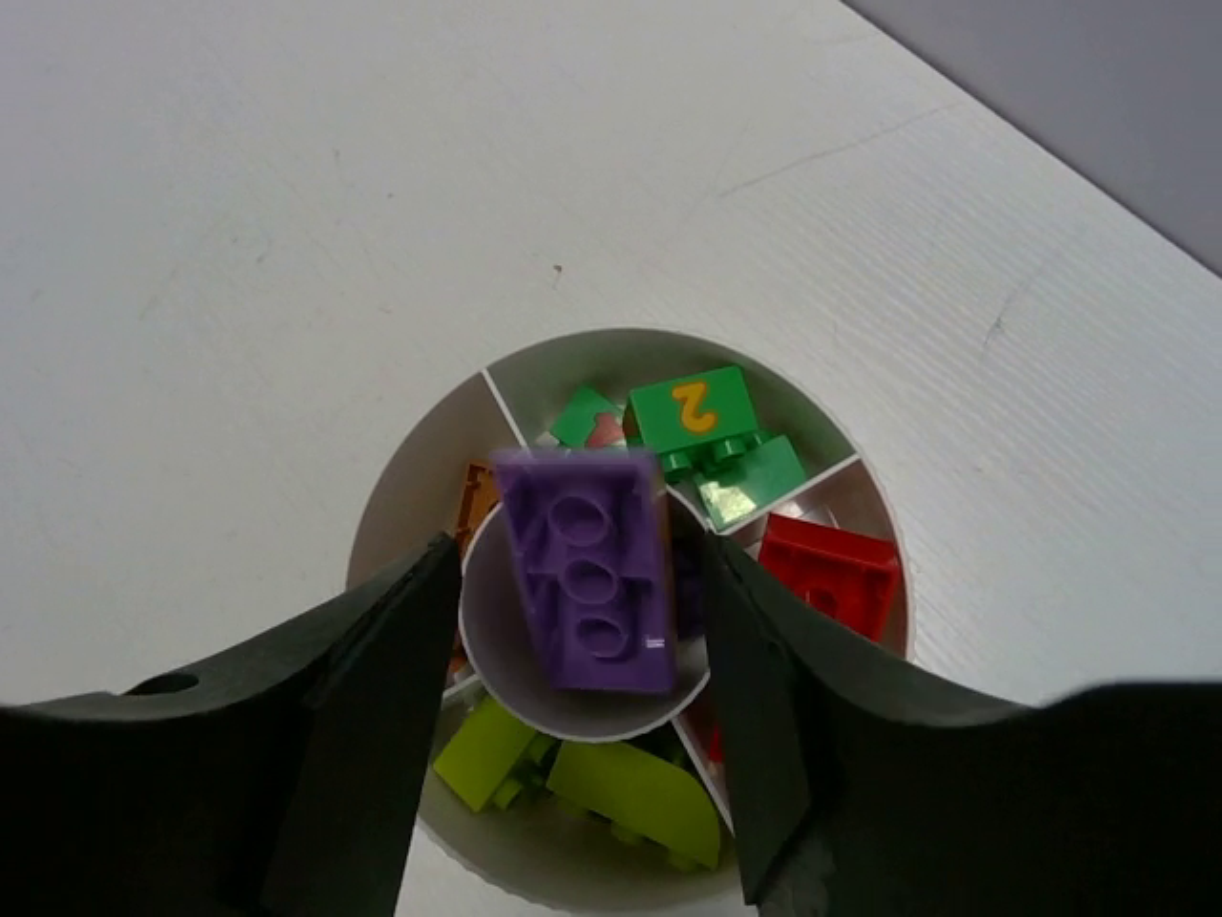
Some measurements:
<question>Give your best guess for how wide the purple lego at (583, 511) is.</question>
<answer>1.2 inches</answer>
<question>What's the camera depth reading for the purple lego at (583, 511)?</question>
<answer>5.7 inches</answer>
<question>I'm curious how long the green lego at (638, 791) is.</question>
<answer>1.8 inches</answer>
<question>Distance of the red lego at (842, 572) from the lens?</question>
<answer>7.0 inches</answer>
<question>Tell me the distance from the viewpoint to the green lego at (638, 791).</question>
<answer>7.6 inches</answer>
